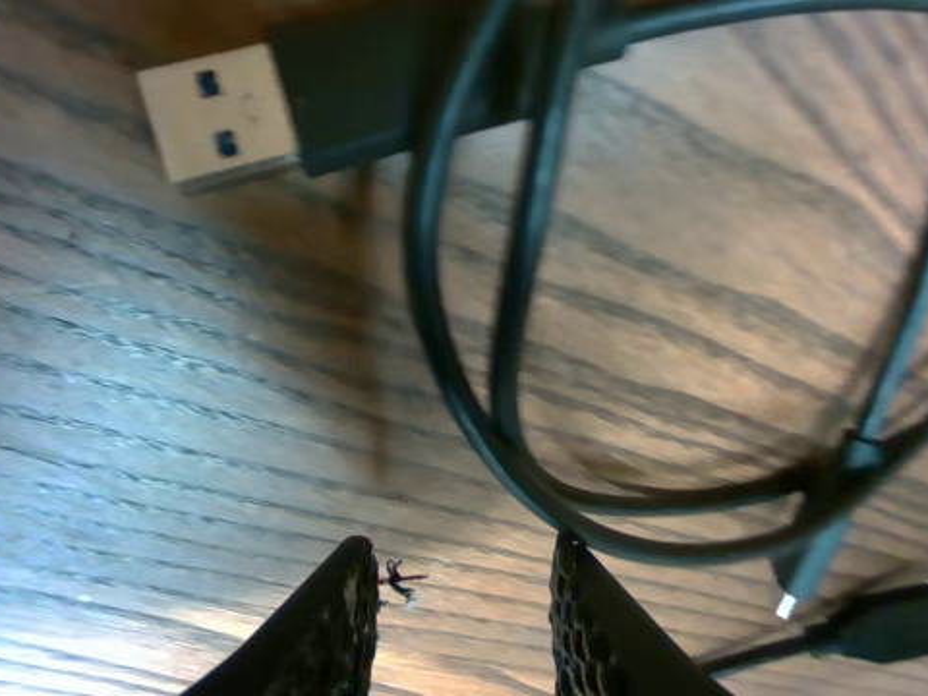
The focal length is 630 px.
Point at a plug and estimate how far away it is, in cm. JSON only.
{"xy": [213, 95], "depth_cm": 6.8}
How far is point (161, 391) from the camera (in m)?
0.086
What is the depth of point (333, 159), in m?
0.071
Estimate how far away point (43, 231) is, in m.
0.072
